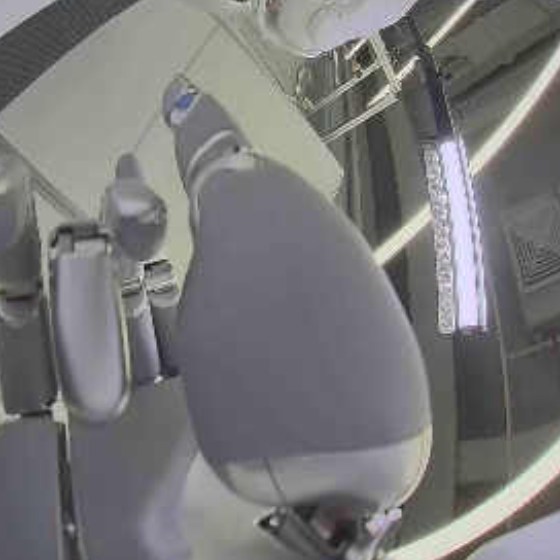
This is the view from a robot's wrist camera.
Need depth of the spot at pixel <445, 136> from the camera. ~63.1 cm.
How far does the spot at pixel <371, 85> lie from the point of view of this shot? ~269.9 cm.
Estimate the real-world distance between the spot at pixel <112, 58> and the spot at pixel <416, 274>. ~256.2 cm.
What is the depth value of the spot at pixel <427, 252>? ~236.7 cm.
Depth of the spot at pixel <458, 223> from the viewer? ~62.1 cm.
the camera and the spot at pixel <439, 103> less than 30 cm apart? No.
